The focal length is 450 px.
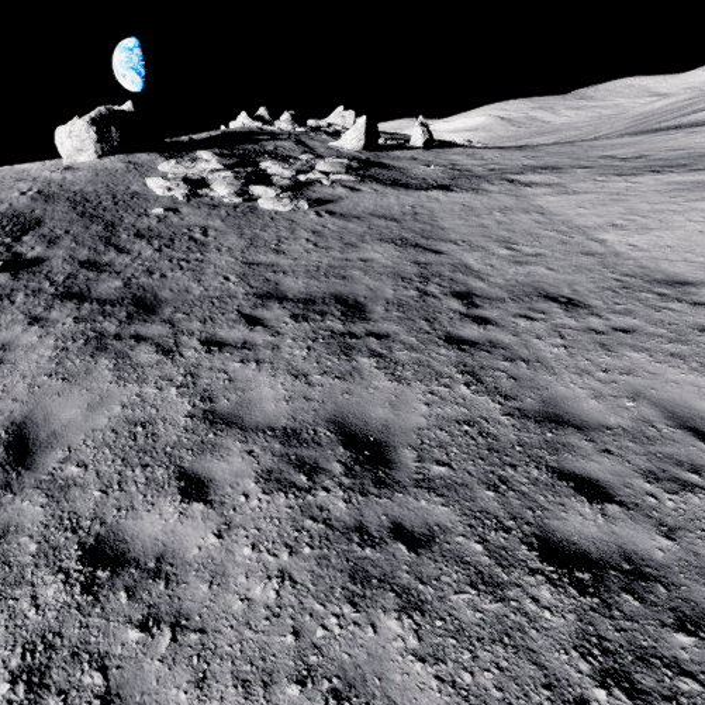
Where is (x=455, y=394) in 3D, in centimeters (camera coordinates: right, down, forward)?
(142, 59, 633)

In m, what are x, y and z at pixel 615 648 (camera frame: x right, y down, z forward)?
(1.93, 2.17, 3.38)

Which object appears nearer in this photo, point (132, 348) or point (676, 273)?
point (132, 348)

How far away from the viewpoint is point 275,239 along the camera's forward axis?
12823 mm

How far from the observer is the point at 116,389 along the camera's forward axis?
21.2ft

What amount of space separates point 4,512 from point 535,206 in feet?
53.2

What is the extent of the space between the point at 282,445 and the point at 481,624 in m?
2.83

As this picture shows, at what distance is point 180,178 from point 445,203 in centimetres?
1016

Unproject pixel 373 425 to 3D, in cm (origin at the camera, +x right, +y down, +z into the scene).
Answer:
(26, 93, 574)

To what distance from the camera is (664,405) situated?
19.8 feet

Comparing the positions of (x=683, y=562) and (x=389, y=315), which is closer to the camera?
(x=683, y=562)

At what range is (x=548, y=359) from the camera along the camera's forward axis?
23.6 ft

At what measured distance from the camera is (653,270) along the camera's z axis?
10056 millimetres

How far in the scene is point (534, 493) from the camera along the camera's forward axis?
4.74 metres

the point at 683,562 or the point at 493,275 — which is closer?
the point at 683,562

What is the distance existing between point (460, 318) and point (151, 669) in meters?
6.97

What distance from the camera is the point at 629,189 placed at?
1559 centimetres

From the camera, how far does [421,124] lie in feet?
119

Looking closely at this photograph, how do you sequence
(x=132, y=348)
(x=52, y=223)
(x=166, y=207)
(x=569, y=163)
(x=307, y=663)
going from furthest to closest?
(x=569, y=163) > (x=166, y=207) > (x=52, y=223) > (x=132, y=348) > (x=307, y=663)

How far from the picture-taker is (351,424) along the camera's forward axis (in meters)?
5.77

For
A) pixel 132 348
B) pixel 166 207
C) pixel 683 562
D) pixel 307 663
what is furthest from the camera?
pixel 166 207

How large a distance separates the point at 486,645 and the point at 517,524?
128 centimetres

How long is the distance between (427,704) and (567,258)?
10.4 metres
